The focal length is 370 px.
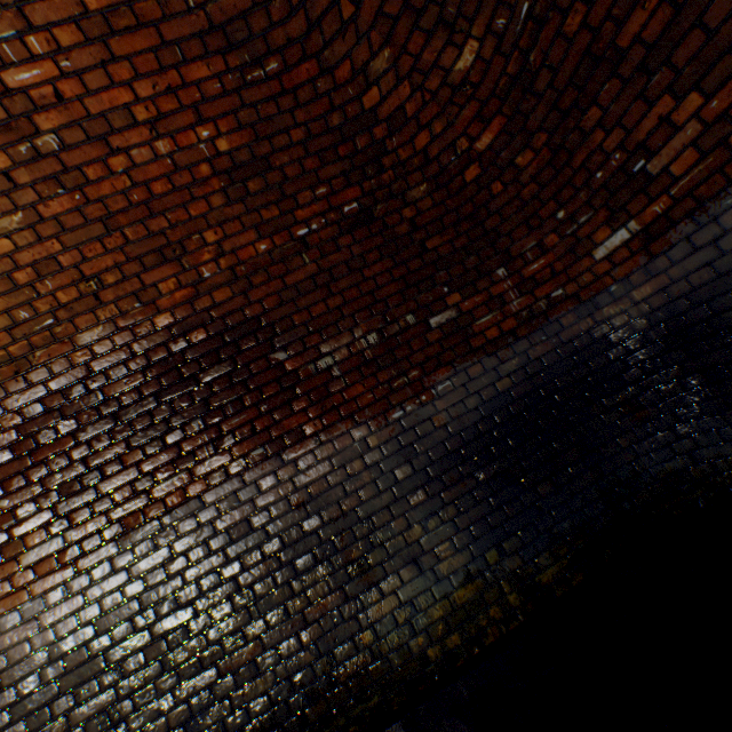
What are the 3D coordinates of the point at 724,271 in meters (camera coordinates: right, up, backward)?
(1.96, 0.51, -2.00)

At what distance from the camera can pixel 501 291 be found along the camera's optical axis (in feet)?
9.27

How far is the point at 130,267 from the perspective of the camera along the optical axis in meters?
2.38

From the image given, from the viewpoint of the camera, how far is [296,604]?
227 centimetres

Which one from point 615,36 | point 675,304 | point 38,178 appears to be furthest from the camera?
point 675,304

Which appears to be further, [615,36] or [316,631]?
[316,631]

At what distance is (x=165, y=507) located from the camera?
92.8 inches

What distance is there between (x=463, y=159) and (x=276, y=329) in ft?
6.11

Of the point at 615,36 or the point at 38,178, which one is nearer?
the point at 615,36

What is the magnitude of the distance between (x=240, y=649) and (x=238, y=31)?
11.9 ft

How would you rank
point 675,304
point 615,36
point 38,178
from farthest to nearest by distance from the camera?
point 675,304, point 38,178, point 615,36

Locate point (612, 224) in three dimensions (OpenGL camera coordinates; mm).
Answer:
(1609, 922, -2389)

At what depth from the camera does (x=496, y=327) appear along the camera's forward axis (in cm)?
279

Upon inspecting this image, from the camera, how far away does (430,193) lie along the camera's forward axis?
2791mm

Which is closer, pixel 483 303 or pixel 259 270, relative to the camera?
pixel 259 270

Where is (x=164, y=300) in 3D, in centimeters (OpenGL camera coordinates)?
(-136, 44, -247)

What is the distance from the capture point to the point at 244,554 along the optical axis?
2.32 metres

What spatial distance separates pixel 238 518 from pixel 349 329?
1.47 metres

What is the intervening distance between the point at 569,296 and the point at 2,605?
418cm

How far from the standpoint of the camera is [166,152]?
7.38ft

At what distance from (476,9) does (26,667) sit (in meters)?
4.58

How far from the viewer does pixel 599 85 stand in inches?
79.8

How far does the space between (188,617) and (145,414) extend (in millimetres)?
1283
